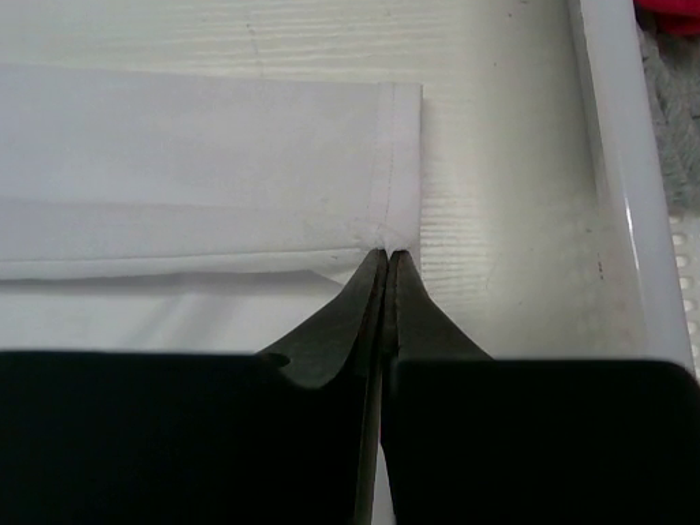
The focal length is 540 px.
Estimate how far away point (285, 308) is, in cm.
22.0
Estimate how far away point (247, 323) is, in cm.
21.8
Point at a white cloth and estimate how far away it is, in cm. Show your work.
Location: (113, 173)
Edge pixels: (197, 77), (197, 270)
Size in the image = 270 − 77 = 193 px
Physical size ≈ 8.5 cm
Distance from the camera = focal length × physical size ÷ size in the image = 540 × 8.5 ÷ 193 = 23.8 cm
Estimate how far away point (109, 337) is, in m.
0.21
